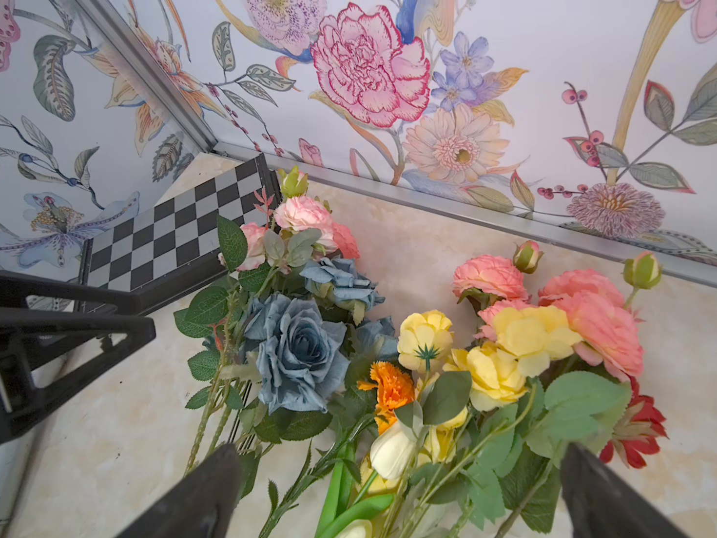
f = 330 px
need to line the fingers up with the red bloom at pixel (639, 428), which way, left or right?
Right
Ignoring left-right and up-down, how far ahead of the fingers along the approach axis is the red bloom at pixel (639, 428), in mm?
117 mm
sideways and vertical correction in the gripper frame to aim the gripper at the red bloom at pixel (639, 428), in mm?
Right by 184 mm / down by 119 mm
